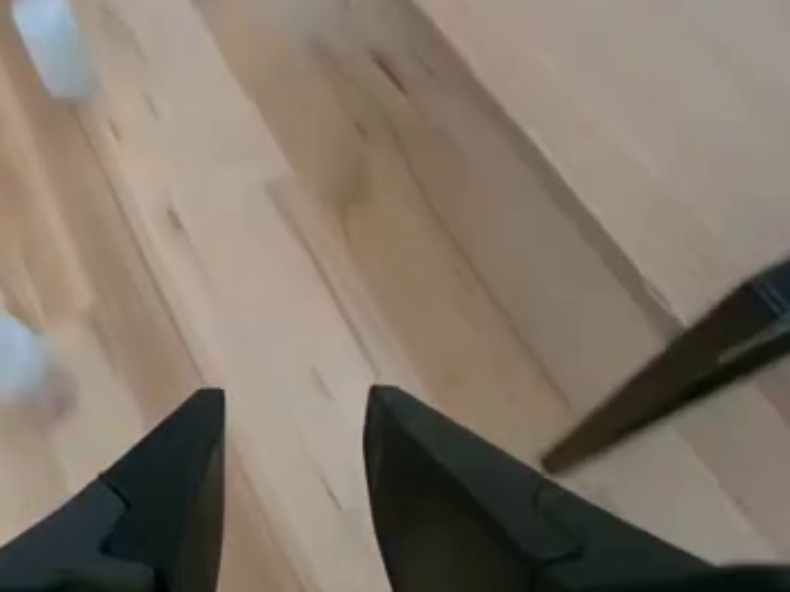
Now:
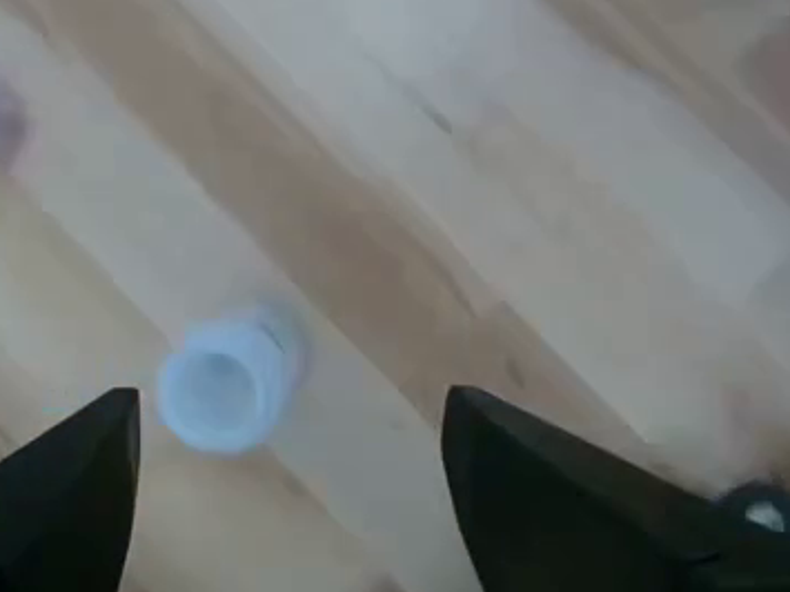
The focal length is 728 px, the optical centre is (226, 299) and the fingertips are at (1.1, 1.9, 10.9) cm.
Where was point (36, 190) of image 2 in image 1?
[57, 448]
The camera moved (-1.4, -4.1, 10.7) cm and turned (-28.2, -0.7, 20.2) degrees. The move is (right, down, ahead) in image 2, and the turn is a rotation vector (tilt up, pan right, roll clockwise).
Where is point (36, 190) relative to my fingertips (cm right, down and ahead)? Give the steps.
Match in image 1: (57, 448)
Lens distortion: small
With the camera's turn undone = (57, 448) rotated by (28.2, 0.7, -20.2) degrees = (64, 139)
Shift in y = 139 - 190 = -51 px
Pixels from centre = 139 - 299 = -160 px
Depth = (focal length * move down - pixels from centre * move ahead) / shift = (728 * (-4.1) - (-160) * 10.7) / (-51) = (-2984.8 - (-1712)) / (-51) = -1272.8 / (-51) = 25.0 cm
Right of the camera = (x - centre x) * depth / focal length = (36 - 226) * 25.0 / 728 = -6.5 cm
Down from the camera = (y - centre y) * depth / focal length = (190 - 299) * 25.0 / 728 = -3.7 cm
Offset = (right, down, depth) - fingertips = (-6.5, -3.7, 25.0) - (1.1, 1.9, 10.9) = (-7.6, -5.6, 14.1) cm
Is that point where the fingertips would close? no
